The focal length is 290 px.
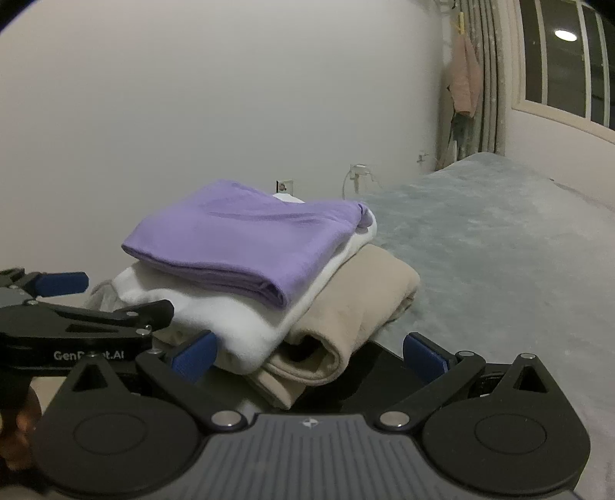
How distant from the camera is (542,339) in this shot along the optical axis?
10.81 inches

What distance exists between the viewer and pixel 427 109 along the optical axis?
1908 millimetres

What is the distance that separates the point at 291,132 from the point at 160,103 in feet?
1.992

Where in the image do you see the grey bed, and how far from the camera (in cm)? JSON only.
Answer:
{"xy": [500, 250], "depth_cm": 47.1}

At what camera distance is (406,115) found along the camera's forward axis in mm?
1739

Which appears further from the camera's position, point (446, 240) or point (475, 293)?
point (446, 240)

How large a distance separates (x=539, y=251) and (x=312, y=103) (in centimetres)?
116.2

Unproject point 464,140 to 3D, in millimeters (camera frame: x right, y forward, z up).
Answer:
(1296, 1981, 1069)

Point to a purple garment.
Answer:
[246, 239]

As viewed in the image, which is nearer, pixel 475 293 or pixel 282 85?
pixel 475 293

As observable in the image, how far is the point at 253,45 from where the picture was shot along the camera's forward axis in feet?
2.951

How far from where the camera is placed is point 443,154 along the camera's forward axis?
7.149 feet

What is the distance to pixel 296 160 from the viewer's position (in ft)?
4.200

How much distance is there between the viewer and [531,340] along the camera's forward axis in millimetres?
276

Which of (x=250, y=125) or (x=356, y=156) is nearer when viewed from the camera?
(x=250, y=125)

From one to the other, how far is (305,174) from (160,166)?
0.694 meters

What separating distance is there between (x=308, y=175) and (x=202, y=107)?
621mm

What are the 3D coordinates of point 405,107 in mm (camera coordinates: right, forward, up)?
(658, 1697, 1121)

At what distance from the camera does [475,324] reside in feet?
1.030
